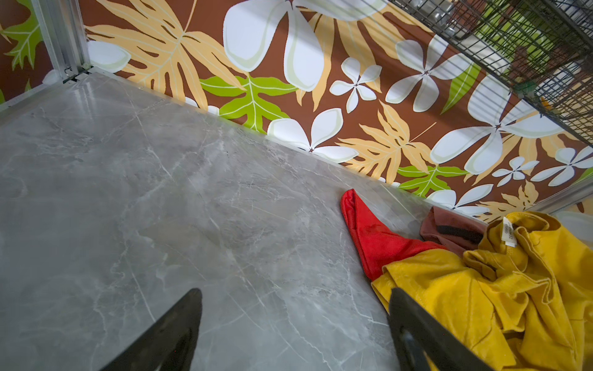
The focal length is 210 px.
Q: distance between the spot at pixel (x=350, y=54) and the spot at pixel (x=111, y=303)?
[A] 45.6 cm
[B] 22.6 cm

A

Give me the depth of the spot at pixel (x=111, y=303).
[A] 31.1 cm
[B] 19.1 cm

B

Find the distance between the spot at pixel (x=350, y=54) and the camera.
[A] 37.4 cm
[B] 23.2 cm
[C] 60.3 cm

A

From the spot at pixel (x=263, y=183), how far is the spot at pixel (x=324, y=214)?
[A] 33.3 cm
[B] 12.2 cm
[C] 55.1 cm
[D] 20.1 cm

B

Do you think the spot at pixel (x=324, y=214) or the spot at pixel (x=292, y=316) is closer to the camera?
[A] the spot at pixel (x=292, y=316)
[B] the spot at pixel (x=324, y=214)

A

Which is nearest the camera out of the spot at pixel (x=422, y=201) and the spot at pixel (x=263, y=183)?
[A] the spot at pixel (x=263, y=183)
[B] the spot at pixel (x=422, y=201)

A

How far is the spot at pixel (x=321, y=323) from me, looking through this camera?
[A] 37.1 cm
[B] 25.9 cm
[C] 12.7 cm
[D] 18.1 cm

B

